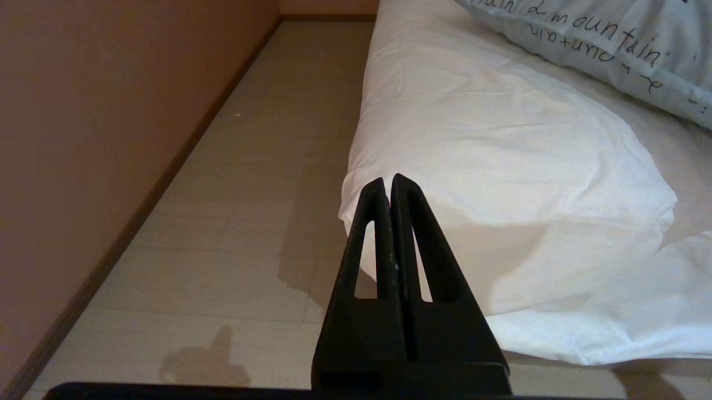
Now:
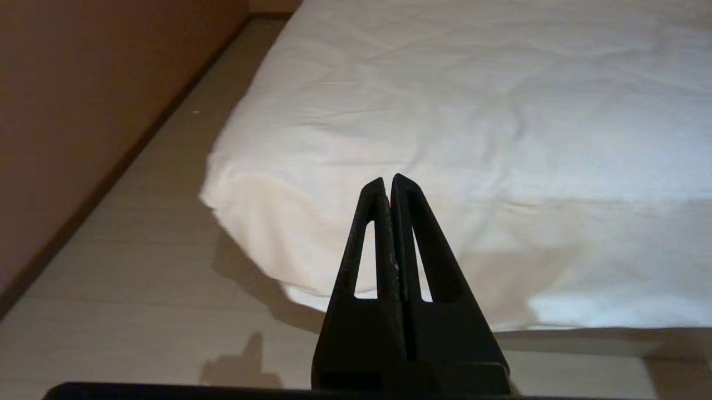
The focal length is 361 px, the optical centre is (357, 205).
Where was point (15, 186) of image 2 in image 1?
[81, 193]
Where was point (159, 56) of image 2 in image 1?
[204, 58]
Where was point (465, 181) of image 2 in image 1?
[654, 203]
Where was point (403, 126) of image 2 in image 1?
[575, 142]
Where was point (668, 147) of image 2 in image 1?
out of view
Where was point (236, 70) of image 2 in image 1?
[274, 72]
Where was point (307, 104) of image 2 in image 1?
[459, 116]
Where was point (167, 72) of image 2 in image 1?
[210, 74]
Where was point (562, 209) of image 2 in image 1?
out of view
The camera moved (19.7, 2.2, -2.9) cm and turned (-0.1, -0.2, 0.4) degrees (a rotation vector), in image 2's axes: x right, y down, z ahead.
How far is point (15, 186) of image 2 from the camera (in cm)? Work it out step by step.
Match in image 1: (81, 193)
Lens distortion: small
With the camera's turn undone = (81, 193) rotated by (0.1, 0.2, -0.4) degrees = (83, 194)
Shift in x = 83 - 15 = 68 px
Pixels from centre = 83 - 357 = -274 px
Depth = (focal length * move right - pixels from centre * move ahead) / shift = (361 * 19.7 - (-274) * (-2.9)) / 68 = (7111.7 - 794.6) / 68 = 6317.1 / 68 = 92.9 cm
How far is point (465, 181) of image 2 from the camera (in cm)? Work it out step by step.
Match in image 1: (654, 203)
Lens distortion: small
With the camera's turn undone = (654, 203) rotated by (0.1, 0.2, -0.4) degrees = (656, 200)
Shift in x = 656 - 465 = 191 px
Pixels from centre = 656 - 357 = 299 px
Depth = (focal length * move right - pixels from centre * move ahead) / shift = (361 * 19.7 - 299 * (-2.9)) / 191 = (7111.7 - (-867.1)) / 191 = 7978.8 / 191 = 41.8 cm
